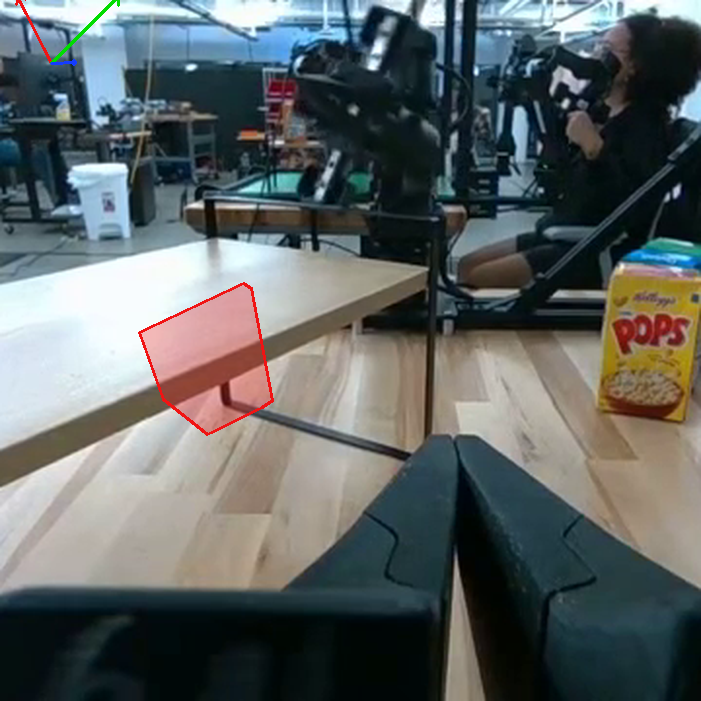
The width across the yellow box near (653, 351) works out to 7.3 cm.
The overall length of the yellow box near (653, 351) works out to 12.6 cm.
